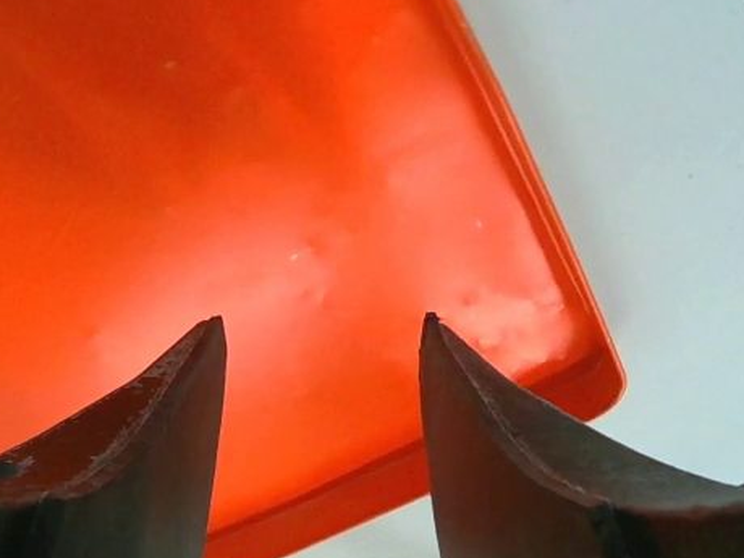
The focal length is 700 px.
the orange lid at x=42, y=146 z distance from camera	0.163 m
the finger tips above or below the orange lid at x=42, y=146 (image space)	below
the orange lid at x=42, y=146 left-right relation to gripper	left
